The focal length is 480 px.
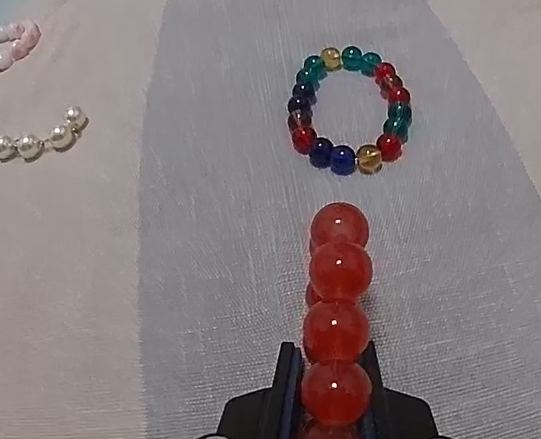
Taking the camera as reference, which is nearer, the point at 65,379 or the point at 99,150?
the point at 65,379

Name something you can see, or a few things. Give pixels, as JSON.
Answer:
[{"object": "red bead bracelet", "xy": [335, 325]}]

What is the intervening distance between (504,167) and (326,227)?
0.279 feet

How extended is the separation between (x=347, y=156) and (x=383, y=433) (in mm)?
114

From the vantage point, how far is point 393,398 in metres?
0.090

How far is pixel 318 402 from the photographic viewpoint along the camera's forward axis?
90 millimetres

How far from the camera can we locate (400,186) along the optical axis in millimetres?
167

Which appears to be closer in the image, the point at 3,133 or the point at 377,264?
the point at 377,264

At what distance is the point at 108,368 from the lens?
0.142 m

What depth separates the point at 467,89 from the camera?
0.631 feet

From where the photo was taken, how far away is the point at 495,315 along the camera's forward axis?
133mm

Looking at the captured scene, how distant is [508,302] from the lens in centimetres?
13.5

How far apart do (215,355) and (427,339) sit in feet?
0.208

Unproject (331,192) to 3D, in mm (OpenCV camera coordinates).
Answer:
(22, -10, 170)

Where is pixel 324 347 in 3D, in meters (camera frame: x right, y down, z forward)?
(0.012, 0.028, 0.102)

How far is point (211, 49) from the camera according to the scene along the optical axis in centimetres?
23.5

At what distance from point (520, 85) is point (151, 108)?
0.553ft

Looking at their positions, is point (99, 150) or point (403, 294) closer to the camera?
point (403, 294)
